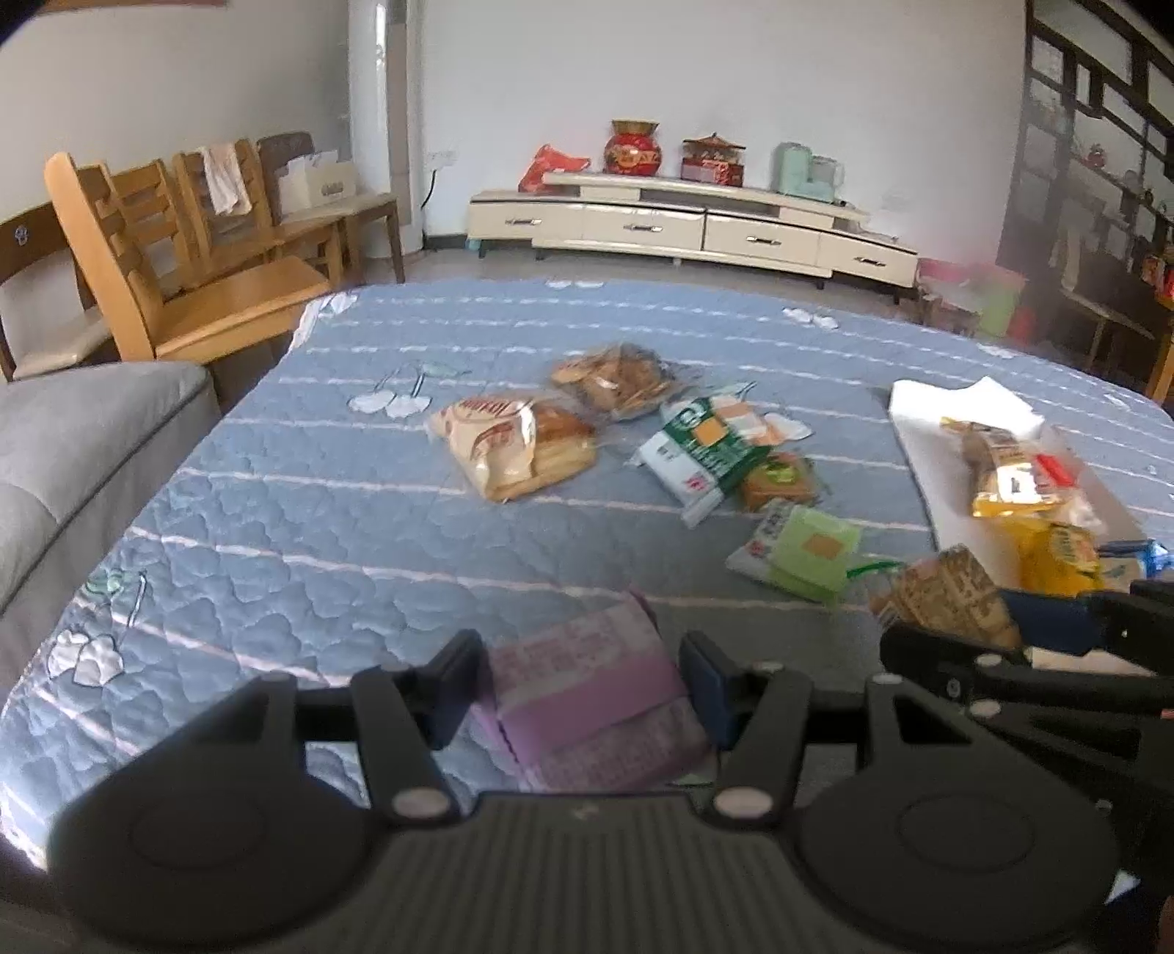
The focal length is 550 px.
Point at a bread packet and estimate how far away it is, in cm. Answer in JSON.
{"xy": [515, 445], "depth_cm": 29.5}
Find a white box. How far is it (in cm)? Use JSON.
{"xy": [307, 187], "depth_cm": 167.6}
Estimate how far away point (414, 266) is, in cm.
243.5
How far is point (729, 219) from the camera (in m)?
2.260
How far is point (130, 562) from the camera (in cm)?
25.5
